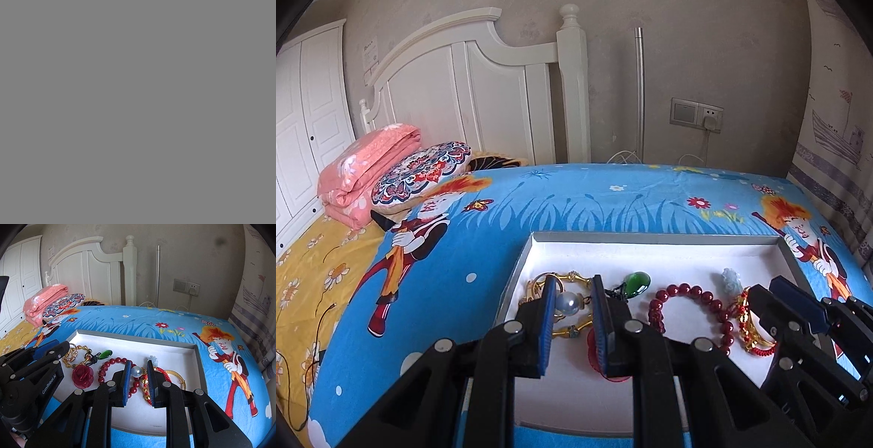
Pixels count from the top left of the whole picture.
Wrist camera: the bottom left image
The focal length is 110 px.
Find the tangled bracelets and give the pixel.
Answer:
(124, 360)

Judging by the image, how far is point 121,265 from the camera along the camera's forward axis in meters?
0.636

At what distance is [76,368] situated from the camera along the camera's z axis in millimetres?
166

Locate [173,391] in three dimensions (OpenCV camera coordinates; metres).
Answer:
(0.024, 0.037, 0.065)

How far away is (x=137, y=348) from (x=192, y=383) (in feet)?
0.436

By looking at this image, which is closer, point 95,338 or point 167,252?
point 95,338

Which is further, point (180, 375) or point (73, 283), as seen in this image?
point (73, 283)

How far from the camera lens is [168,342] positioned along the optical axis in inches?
8.42

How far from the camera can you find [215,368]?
188 mm

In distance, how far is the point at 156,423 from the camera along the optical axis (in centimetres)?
11.6

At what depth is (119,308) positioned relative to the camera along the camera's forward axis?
411 mm

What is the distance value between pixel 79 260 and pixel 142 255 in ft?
2.057

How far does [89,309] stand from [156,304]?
17.11 inches

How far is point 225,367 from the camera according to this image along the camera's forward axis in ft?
0.611

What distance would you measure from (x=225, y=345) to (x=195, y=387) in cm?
20.1

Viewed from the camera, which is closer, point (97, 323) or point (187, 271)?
point (97, 323)

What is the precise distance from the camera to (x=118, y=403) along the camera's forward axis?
61 millimetres

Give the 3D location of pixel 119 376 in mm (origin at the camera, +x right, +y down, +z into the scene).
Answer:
(-17, 34, 87)
